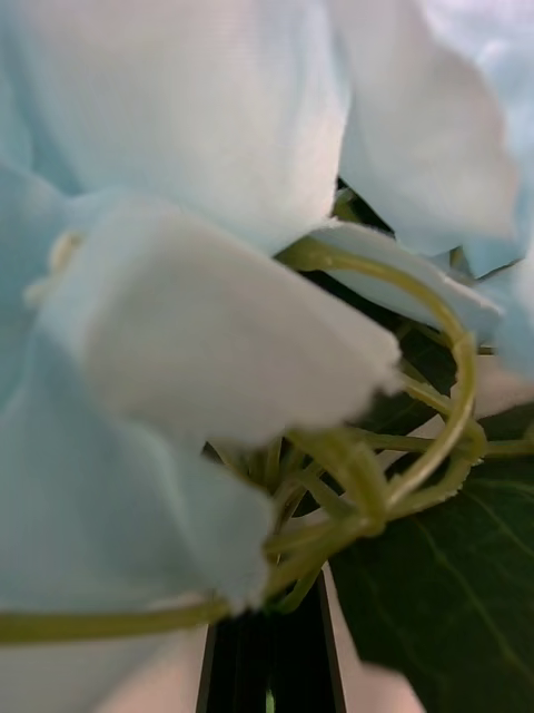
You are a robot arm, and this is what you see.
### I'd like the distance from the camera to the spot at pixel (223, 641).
roughly 8.1 centimetres

